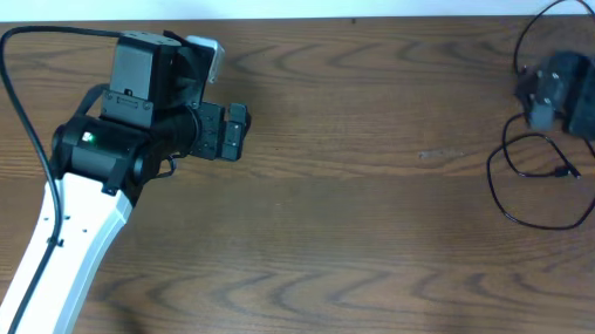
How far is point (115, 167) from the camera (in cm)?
44.7
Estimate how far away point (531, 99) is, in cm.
51.2
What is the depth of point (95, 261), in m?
0.46
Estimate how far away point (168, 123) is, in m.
0.55
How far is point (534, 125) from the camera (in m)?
0.48
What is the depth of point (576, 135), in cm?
45.7
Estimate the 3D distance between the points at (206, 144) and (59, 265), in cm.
24.7
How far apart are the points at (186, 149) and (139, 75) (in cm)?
15.4
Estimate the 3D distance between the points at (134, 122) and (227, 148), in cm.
15.2
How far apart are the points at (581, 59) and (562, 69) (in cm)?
1.7
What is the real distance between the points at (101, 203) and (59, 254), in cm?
5.3
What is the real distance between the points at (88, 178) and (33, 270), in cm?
8.5
